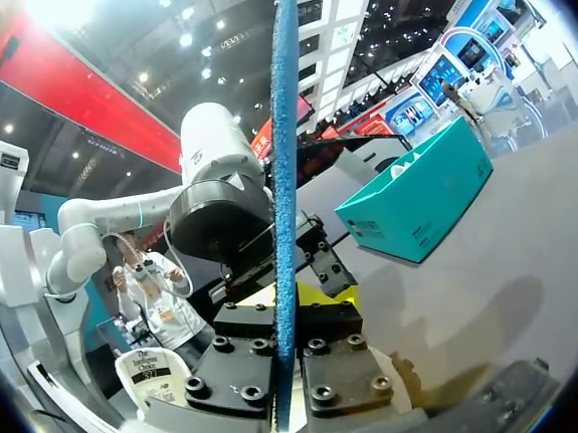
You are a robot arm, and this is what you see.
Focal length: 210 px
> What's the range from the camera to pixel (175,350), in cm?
107.0 cm, roughly.
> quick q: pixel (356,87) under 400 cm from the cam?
Nope.
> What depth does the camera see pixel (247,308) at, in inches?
3.3 in or so.
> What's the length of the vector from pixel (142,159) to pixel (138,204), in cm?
That's roughly 596.8 cm.
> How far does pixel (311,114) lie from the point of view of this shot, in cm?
Estimated at 690.1 cm.
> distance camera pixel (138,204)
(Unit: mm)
It's about 519 mm away.
